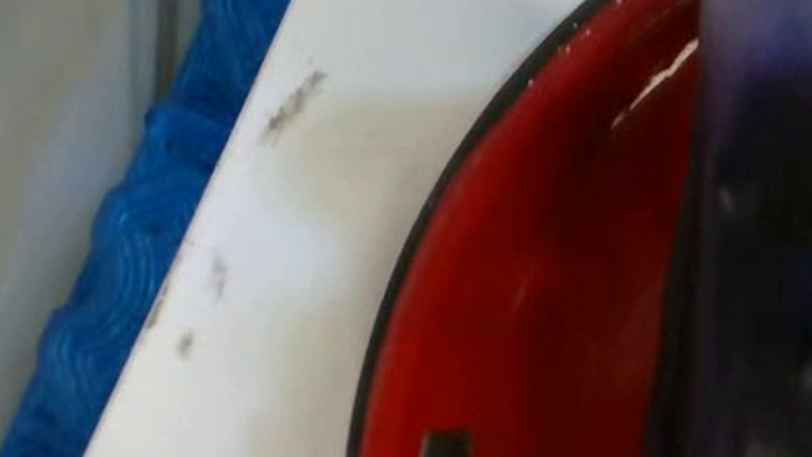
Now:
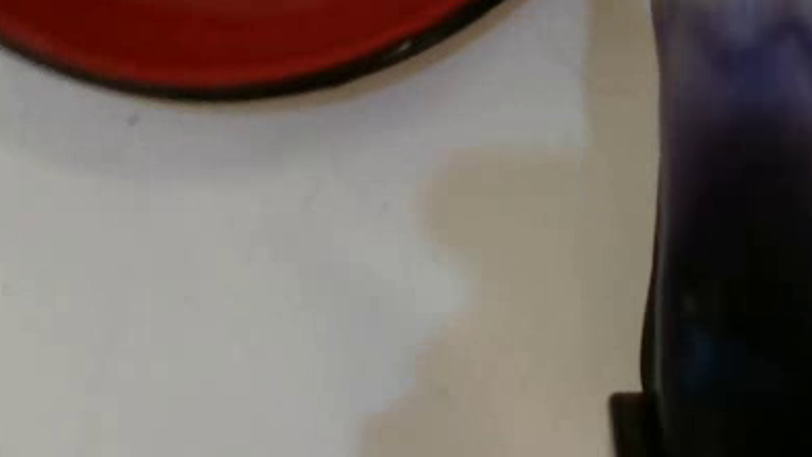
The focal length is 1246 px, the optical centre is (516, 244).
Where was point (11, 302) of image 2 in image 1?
out of view
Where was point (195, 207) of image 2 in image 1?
out of view
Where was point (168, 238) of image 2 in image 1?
out of view
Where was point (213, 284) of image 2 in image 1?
out of view
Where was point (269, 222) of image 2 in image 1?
out of view
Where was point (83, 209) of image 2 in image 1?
out of view
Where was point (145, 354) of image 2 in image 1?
out of view
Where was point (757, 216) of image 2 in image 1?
moved
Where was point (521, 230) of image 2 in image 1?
out of view
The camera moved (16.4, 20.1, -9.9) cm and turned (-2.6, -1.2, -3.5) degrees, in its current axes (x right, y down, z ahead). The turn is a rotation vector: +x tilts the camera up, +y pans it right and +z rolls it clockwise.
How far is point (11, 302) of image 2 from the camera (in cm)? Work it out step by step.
Same point in image 1: out of view, so can't triangulate
Estimated depth ≈ 34.8 cm
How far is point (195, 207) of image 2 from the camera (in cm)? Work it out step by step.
Same point in image 1: out of view, so can't triangulate
Estimated depth ≈ 33.6 cm
